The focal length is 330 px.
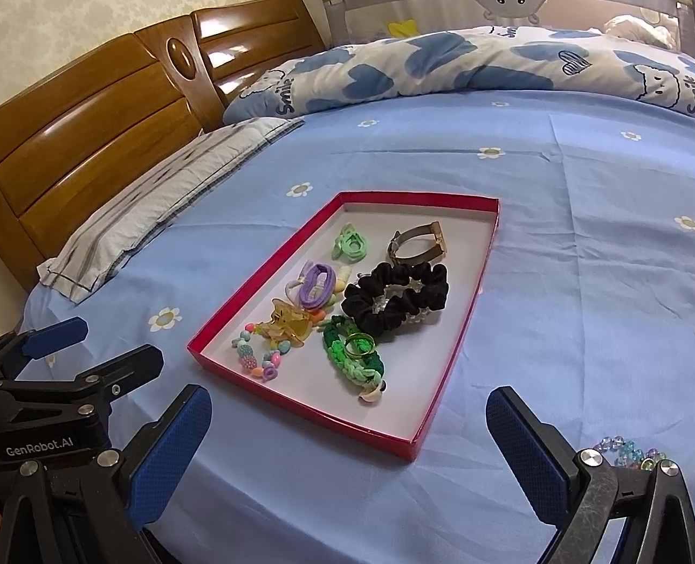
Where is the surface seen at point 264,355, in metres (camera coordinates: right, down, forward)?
(-0.070, 0.062, 0.268)

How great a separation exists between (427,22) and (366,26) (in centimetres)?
33.5

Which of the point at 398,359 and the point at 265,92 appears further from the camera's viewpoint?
the point at 265,92

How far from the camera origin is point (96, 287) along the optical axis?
1.569 feet

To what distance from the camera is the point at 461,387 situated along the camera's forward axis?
0.21 metres

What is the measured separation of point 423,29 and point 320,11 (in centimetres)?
58.3

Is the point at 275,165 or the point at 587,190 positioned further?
the point at 275,165

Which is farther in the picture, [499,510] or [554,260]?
[554,260]

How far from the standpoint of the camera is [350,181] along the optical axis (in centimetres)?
50.7

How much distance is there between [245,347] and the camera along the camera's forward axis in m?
0.27

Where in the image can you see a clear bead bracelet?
(627,452)

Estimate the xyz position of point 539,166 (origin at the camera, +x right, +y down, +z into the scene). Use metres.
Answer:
(0.280, -0.170, 0.405)

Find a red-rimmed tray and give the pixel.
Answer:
(462, 318)

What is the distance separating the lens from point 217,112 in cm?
107.4

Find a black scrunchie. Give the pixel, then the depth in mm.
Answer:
(395,299), 254 mm

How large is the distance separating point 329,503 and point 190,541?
0.352 feet

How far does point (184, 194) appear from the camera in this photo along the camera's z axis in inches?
25.42

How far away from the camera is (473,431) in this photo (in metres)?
0.18

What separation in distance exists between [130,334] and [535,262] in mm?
461

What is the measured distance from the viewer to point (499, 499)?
142mm
